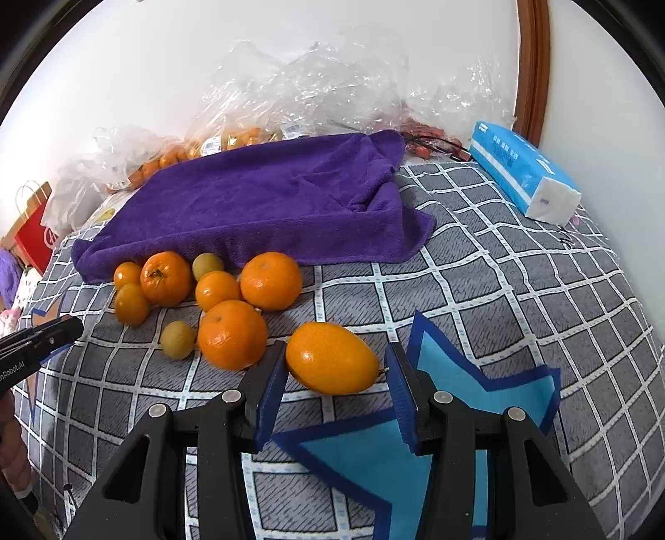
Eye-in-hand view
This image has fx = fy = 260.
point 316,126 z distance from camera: 34 centimetres
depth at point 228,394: 7 centimetres
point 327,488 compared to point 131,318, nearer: Point 327,488
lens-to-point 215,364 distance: 12 centimetres
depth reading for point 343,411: 12 centimetres
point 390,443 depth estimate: 10 centimetres
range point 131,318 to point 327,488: 18 centimetres
